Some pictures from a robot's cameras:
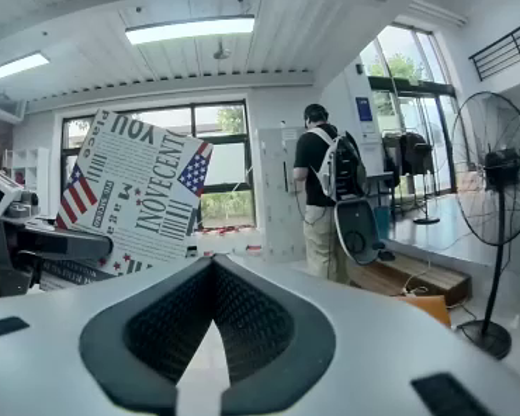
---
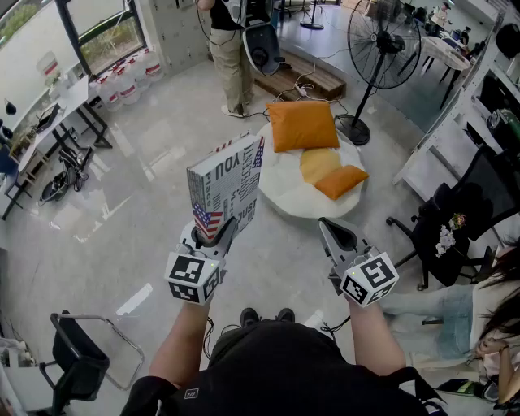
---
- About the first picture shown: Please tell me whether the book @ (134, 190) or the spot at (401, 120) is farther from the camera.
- The spot at (401, 120)
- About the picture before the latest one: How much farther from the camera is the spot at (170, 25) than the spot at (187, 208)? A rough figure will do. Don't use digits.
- Three feet
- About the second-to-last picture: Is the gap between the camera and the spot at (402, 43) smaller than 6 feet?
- No
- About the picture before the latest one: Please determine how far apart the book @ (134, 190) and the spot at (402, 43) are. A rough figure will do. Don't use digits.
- Twenty-two feet
